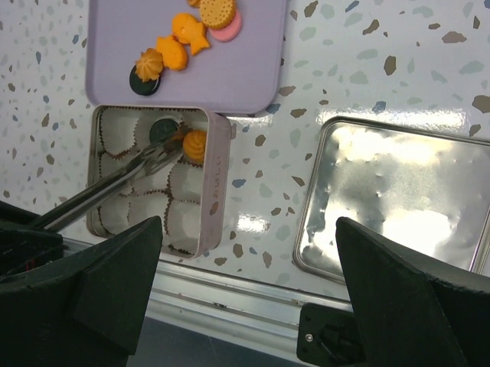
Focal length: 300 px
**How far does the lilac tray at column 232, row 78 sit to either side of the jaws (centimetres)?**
left: 2.3 centimetres

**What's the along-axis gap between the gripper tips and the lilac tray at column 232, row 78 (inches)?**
approx. 10.6 inches

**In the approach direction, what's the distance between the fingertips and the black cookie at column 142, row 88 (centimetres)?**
approx. 29.1 centimetres

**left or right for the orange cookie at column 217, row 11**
left

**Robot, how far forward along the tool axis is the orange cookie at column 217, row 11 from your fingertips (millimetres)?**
approx. 317 millimetres

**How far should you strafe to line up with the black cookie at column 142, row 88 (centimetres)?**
left: 15.1 centimetres

